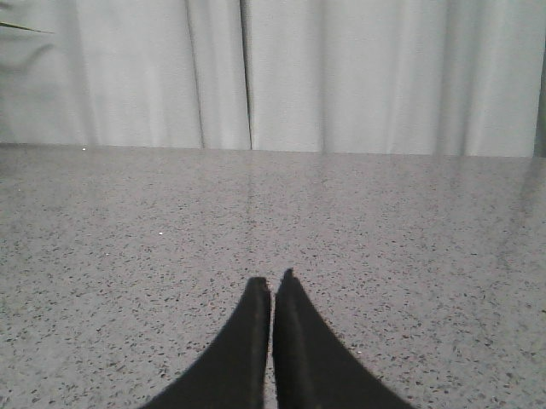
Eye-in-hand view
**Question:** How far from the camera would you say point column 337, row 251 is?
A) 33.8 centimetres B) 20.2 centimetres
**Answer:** A)

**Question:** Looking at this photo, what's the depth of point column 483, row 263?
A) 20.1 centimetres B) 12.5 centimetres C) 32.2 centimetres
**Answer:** C)

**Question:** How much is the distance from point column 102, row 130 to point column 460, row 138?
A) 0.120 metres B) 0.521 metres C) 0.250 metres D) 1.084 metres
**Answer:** B)

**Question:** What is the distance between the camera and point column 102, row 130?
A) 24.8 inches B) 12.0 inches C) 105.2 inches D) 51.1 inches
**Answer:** A)

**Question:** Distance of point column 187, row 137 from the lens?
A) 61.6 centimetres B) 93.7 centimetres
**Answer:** A)

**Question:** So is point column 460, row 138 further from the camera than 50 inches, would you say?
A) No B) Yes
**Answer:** A)

